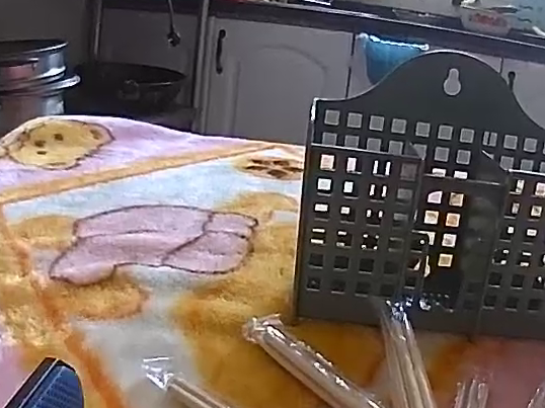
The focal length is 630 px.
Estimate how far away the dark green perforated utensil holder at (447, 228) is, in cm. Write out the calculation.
Real size ≈ 17.5 cm
Edges: (441, 333), (467, 55)
Size in the image = √((467 - 441)² + (333 - 55)²) = 279 px
Depth = focal length · real size / size in the image = 630 · 17.5 / 279 = 39.5 cm
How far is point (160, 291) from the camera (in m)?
0.371
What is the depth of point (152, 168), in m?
0.616
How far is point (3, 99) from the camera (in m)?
0.982
